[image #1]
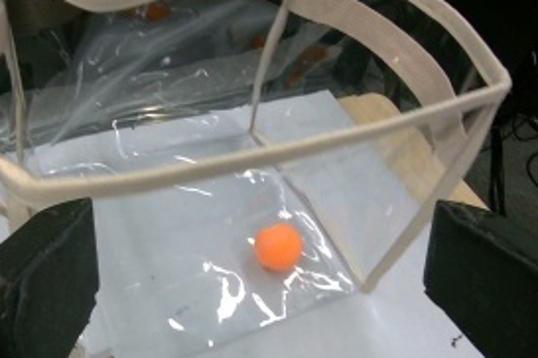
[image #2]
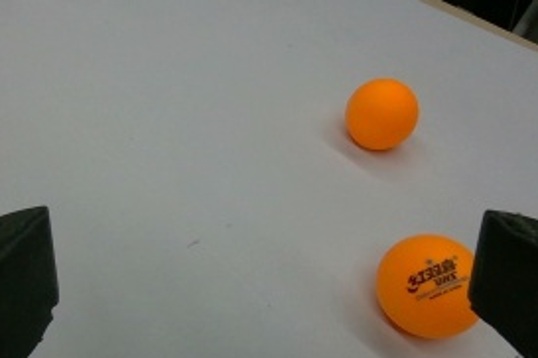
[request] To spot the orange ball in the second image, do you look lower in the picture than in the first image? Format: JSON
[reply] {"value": "no"}
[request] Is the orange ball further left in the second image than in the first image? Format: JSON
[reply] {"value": "no"}
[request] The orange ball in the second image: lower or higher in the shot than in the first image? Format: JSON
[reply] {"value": "higher"}
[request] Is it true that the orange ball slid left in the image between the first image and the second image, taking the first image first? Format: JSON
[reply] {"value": "no"}
